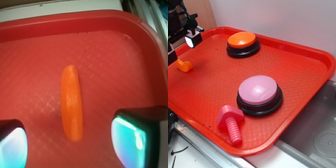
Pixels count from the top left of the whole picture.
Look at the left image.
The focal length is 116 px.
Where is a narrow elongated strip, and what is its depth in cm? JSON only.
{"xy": [71, 102], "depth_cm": 10.3}
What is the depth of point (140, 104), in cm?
12.3
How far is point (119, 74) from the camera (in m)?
0.130
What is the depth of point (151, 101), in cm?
12.3
